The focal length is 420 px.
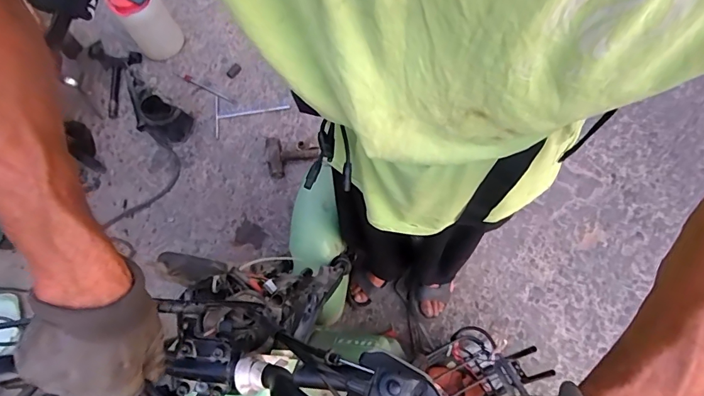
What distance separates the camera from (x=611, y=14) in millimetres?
223

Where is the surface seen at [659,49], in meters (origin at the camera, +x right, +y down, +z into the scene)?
(0.175, -0.085, 0.240)

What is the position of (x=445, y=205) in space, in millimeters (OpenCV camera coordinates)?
(118, 9, 527)

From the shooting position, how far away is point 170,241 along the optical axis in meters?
1.448

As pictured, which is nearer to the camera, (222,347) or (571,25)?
(571,25)

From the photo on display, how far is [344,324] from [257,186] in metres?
0.566

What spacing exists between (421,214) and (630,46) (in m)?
0.340

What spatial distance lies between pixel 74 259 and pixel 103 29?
71.02 inches

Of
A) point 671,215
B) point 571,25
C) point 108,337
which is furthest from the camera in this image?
point 671,215

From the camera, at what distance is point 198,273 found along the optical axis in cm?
58.3

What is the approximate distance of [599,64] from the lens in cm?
25.4

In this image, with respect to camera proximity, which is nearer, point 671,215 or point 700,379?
point 700,379

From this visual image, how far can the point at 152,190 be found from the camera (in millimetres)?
1508

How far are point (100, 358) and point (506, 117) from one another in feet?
1.202

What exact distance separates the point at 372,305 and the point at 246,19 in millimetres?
1126

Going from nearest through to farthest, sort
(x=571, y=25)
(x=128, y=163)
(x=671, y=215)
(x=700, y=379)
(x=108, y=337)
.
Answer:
(x=571, y=25) < (x=700, y=379) < (x=108, y=337) < (x=671, y=215) < (x=128, y=163)

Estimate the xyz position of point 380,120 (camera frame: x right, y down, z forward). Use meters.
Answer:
(0.025, -0.067, 0.363)

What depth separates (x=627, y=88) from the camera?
27.2 centimetres

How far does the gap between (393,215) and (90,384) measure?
15.24 inches

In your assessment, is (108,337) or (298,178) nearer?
(108,337)

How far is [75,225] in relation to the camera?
305 mm

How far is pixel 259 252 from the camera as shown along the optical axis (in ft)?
4.566

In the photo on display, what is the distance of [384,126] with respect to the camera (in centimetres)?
37.0
